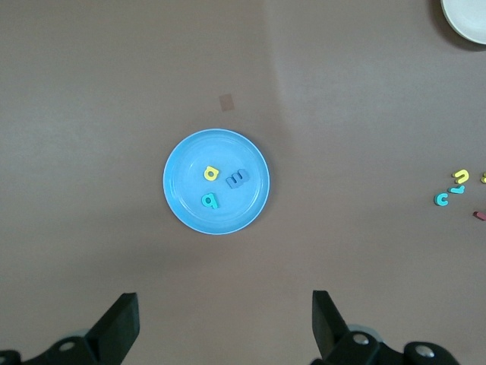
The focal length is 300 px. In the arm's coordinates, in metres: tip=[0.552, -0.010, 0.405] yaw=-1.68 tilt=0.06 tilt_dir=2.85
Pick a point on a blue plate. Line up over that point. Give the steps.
Blue plate: pixel (189, 159)
Spot straight below the gripper: (242, 187)
Gap right in the image: about -0.099 m
Gap up in the image: about 0.057 m
Image right, in the arm's axes = (cos(yaw), sin(yaw)) = (cos(-1.68), sin(-1.68)) = (-0.109, -0.994)
Image up, in the arm's axes = (-sin(yaw), cos(yaw)) = (0.994, -0.109)
Move = gap right * image right + gap up * image up = -0.099 * (-0.109, -0.994) + 0.057 * (0.994, -0.109) = (0.067, 0.092) m
New position = tip + move = (0.552, -0.010) + (0.067, 0.092) = (0.619, 0.082) m
Length of the move = sqrt(0.067^2 + 0.092^2) = 0.114 m
Lined up before the move (within 0.02 m)? 0.114 >= 0.02, so no
